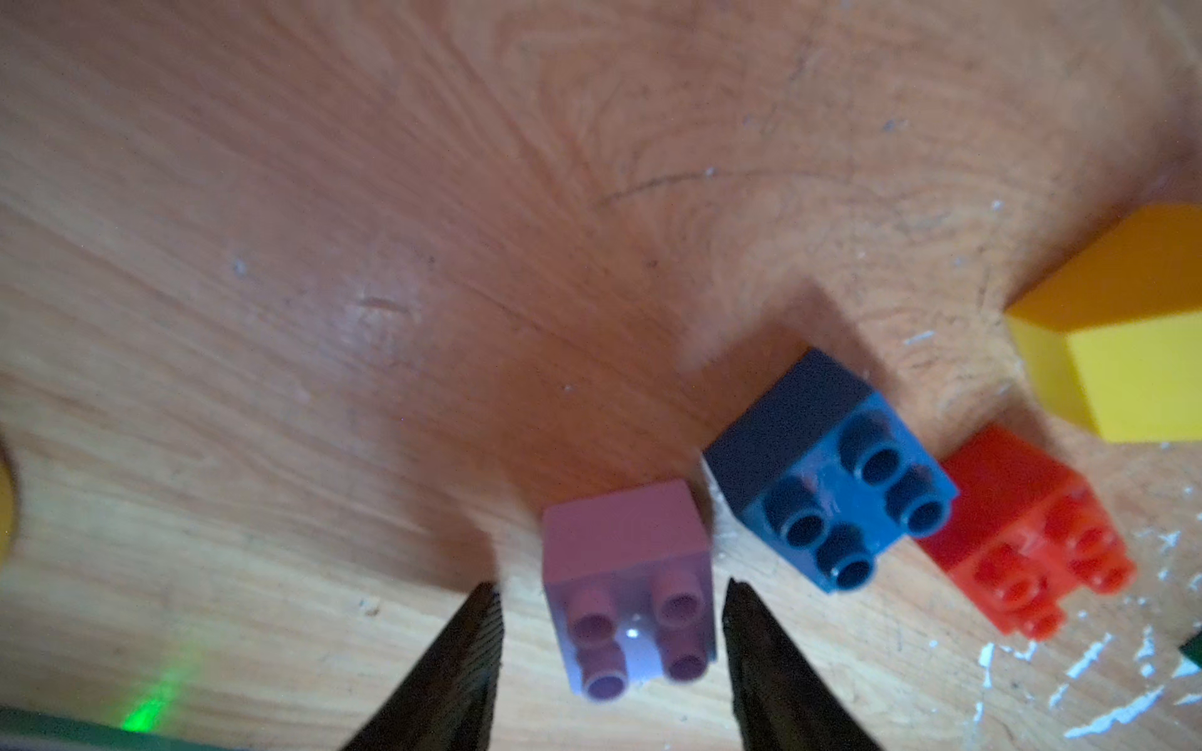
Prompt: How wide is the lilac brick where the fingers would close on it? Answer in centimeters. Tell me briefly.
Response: Best guess: 3.0 cm.

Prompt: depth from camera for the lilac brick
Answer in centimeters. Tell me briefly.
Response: Close to 7.6 cm.

